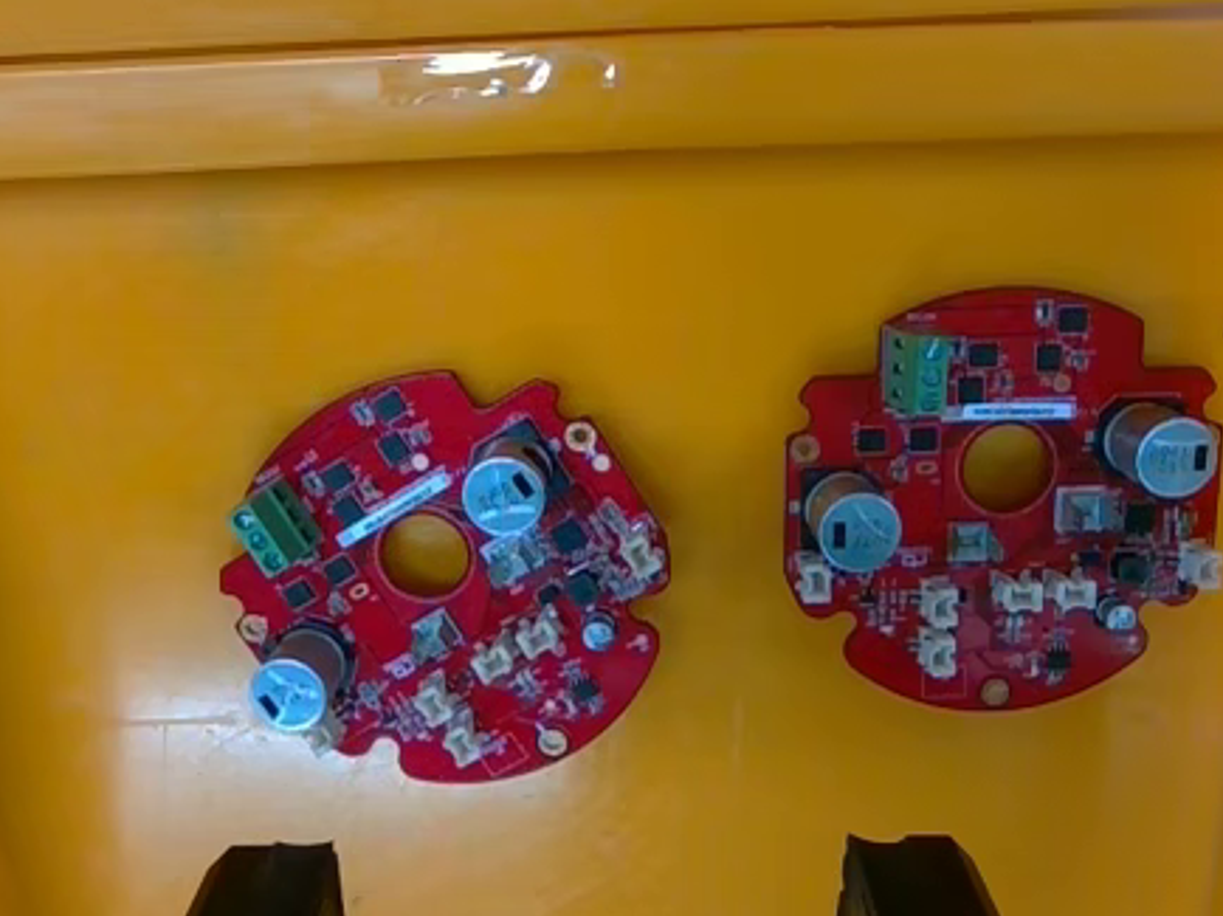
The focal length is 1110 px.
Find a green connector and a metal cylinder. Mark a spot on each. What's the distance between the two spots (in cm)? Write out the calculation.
Green connector: pixel (274, 528), depth ≈ 22.1 cm
Metal cylinder: pixel (1162, 452), depth ≈ 21.0 cm
Gap across the image ≈ 17.3 cm
Depth gap = 22.1 - 21.0 = 1.1 cm
Distance = √(gap across the image² + depth gap²) = √(17.3² + 1.1²) = 17.3 cm
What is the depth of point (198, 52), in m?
0.144
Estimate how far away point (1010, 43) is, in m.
0.144
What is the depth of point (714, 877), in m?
0.272
